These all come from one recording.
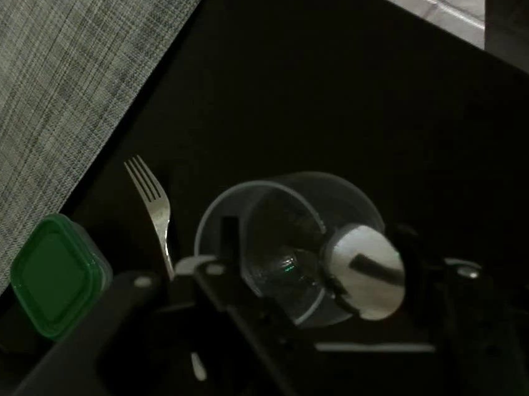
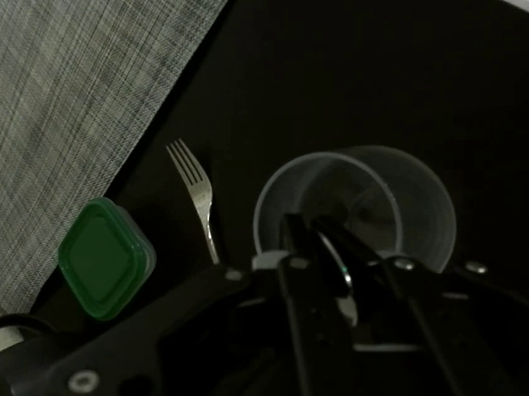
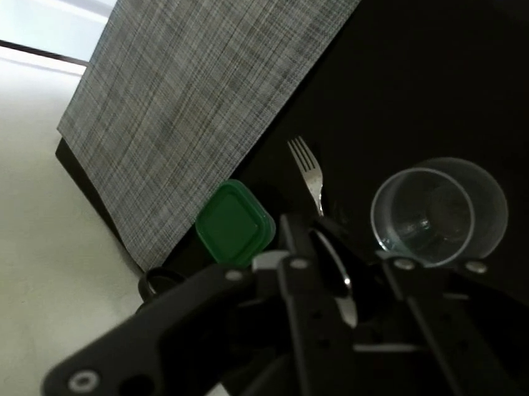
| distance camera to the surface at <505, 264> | 40.6 cm |
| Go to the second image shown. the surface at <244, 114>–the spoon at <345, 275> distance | 24.0 cm |
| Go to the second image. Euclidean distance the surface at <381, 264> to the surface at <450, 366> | 4.8 cm |
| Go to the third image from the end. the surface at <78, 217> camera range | 41.4 cm |
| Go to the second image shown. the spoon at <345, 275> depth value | 13.9 cm |
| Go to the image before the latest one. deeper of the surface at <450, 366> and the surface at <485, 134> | the surface at <485, 134> |
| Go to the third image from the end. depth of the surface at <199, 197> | 35.8 cm |
